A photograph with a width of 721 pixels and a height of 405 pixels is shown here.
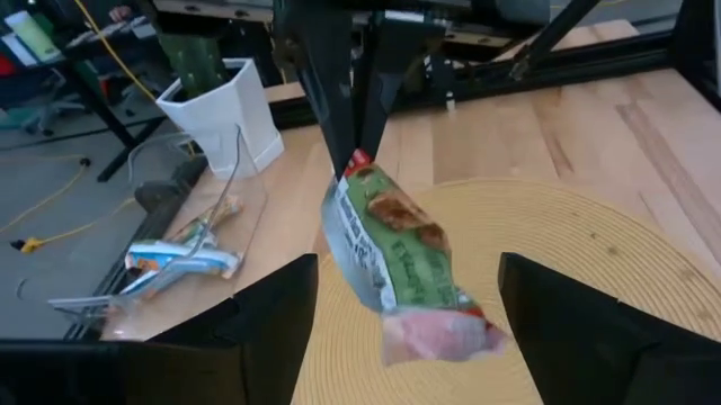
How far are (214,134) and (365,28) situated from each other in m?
0.429

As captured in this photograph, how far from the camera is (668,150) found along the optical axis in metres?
0.405

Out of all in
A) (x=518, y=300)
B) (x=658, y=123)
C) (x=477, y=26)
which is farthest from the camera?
(x=658, y=123)

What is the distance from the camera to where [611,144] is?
43.3 cm

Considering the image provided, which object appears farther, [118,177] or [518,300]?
[118,177]

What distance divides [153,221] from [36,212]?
10.562 feet

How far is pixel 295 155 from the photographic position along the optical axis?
600 millimetres

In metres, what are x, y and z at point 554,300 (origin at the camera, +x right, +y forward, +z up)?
(0.041, 0.078, -0.020)

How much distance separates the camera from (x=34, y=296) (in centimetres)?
211.5

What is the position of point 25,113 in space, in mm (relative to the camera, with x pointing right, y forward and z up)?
(-3952, 4217, 1092)

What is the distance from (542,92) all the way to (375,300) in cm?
55.2

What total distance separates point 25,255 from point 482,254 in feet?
10.515

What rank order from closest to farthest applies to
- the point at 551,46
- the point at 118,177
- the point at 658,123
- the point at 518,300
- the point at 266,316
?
the point at 266,316
the point at 518,300
the point at 658,123
the point at 551,46
the point at 118,177

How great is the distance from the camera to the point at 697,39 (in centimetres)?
46.4

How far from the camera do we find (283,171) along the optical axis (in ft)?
1.893

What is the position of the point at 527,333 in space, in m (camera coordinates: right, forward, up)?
(0.040, 0.089, -0.031)

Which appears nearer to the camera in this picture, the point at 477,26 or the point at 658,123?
the point at 477,26

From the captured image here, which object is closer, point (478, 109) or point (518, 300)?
point (518, 300)

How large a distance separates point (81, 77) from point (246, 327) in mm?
3737

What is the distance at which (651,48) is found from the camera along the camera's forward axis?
521 millimetres

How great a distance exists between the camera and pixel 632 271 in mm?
316

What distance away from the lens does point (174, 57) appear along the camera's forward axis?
1.651 ft

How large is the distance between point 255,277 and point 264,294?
14.92 inches
